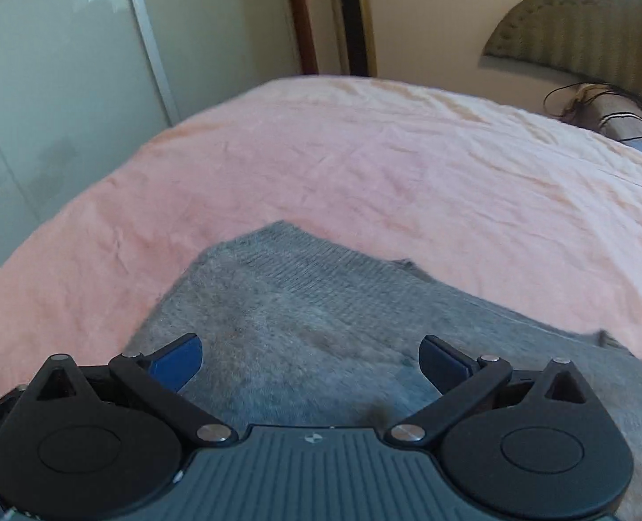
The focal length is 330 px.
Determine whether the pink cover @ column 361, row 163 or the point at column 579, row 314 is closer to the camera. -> The point at column 579, row 314 is closer.
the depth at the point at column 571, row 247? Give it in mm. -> 228 millimeters, roughly.
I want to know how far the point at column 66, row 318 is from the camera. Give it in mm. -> Close to 236 millimeters.
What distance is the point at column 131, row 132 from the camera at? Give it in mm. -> Estimated at 679 millimeters.
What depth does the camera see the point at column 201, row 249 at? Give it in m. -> Close to 0.278 meters.
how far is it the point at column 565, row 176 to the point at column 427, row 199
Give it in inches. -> About 7.5 inches apart.
